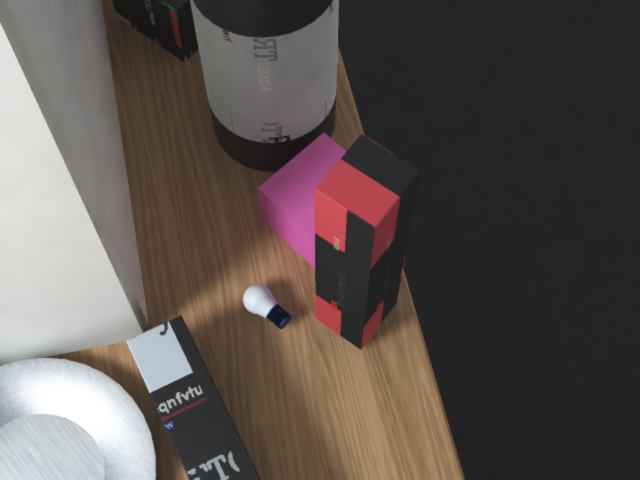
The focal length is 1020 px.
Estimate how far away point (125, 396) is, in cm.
62.5
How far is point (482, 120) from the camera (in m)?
1.458
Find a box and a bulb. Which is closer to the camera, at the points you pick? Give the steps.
Box: at (362, 238), depth: about 50.9 cm
Bulb: at (265, 305), depth: about 64.9 cm
Comparison: 50.9 < 64.9
Closer to the camera: box
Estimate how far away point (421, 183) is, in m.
1.415
